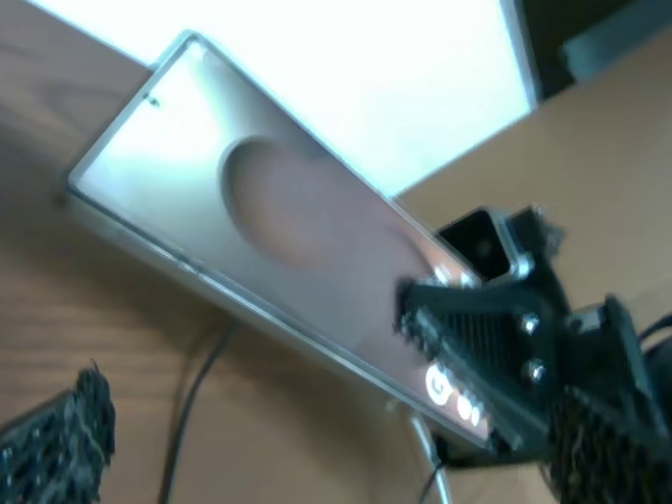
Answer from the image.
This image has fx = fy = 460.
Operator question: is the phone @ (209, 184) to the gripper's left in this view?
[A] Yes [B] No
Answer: A
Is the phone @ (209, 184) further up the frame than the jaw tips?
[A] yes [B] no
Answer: A
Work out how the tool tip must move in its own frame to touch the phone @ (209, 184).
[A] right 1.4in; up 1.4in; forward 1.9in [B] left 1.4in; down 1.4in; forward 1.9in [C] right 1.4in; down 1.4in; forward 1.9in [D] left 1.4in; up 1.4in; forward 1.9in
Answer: D
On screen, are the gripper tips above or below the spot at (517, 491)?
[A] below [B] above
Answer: B
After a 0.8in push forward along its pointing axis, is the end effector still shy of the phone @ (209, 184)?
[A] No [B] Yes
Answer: B
